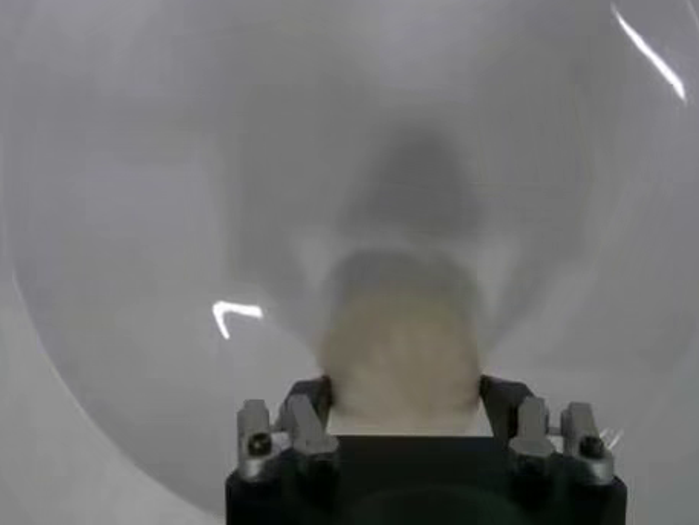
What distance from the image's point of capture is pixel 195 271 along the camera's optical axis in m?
0.231

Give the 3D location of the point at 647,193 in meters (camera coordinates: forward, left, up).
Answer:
(0.235, -0.146, 0.034)

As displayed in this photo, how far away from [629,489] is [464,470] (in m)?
0.177

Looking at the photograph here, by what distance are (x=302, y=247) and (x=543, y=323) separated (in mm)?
126

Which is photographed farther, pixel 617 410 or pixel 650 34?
pixel 617 410

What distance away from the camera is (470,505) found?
4.96 inches

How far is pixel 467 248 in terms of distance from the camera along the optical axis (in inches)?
9.36

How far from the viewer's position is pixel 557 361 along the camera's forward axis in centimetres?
24.9

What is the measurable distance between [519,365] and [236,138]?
174 millimetres

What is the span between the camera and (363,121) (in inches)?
8.90

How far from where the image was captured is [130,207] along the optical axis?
224 millimetres

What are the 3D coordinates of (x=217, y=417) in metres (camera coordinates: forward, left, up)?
(0.237, 0.061, -0.072)

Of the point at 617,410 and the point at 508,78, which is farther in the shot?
the point at 617,410

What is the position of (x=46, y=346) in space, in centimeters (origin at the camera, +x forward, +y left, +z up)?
(21.6, 12.6, -3.5)

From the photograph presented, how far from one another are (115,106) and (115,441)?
0.471 feet

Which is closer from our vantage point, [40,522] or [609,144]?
[609,144]

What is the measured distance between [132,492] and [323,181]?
0.591 ft

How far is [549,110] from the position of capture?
22.9 cm

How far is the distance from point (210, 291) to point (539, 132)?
0.556 ft

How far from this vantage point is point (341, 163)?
0.228 meters

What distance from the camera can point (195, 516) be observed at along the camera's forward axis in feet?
0.837
